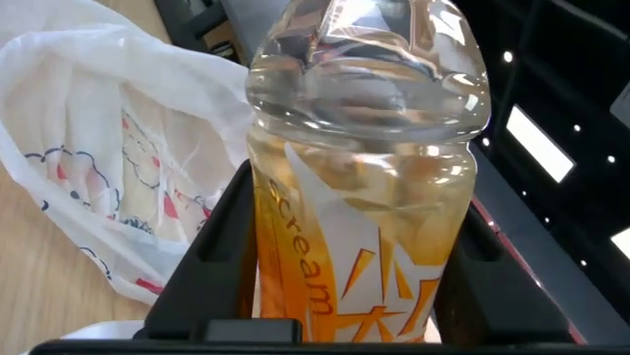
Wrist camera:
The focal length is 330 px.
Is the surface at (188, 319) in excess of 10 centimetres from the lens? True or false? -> False.
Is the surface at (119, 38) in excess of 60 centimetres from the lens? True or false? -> False.
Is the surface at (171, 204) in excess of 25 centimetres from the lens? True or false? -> True.
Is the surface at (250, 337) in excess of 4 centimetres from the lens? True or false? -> True.
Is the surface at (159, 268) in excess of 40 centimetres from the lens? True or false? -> False.
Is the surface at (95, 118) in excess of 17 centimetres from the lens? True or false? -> True.
